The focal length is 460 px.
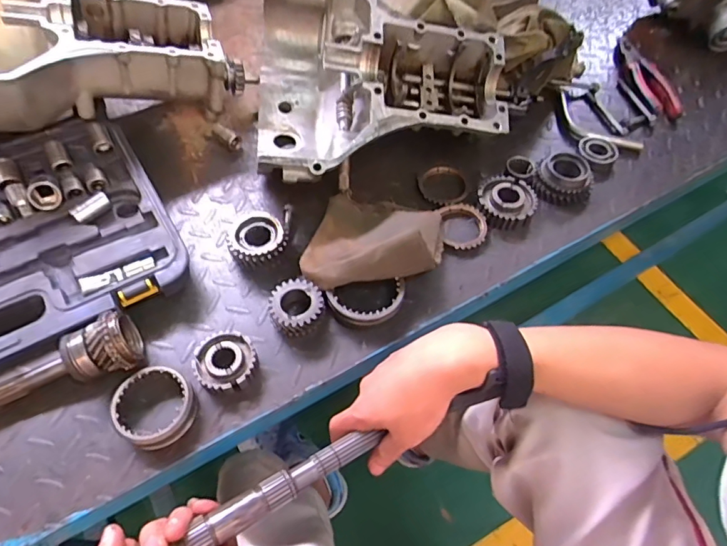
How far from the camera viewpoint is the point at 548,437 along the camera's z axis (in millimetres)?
378

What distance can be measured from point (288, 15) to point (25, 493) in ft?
2.040

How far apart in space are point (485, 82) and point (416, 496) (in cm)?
87.0

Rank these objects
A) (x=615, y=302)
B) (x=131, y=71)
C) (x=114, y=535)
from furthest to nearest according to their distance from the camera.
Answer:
(x=615, y=302)
(x=131, y=71)
(x=114, y=535)

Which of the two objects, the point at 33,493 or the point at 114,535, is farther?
the point at 33,493

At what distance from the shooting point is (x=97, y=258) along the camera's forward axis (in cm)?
45.9

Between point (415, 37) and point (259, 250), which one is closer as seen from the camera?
point (259, 250)

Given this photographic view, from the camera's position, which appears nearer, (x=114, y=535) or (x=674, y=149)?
(x=114, y=535)

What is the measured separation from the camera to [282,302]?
0.465 meters

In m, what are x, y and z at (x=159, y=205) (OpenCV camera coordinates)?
(-0.225, -0.074, 0.508)

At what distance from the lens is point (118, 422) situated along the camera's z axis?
394 mm

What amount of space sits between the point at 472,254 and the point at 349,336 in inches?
6.83

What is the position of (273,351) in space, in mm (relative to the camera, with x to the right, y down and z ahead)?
(-89, 78, 456)

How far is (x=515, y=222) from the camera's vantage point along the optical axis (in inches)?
21.55

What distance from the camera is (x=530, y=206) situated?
1.809 feet

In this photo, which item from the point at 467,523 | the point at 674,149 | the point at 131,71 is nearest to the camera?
the point at 131,71

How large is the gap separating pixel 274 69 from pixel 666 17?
0.697 metres

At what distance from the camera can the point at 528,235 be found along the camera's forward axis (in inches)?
21.52

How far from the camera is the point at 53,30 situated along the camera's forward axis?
1.664 ft

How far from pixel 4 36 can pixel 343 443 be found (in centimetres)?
67.1

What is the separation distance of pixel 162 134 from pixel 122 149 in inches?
3.39

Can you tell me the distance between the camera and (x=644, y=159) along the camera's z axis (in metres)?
0.630

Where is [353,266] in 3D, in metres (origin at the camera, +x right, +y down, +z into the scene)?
(-0.010, -0.007, 0.461)
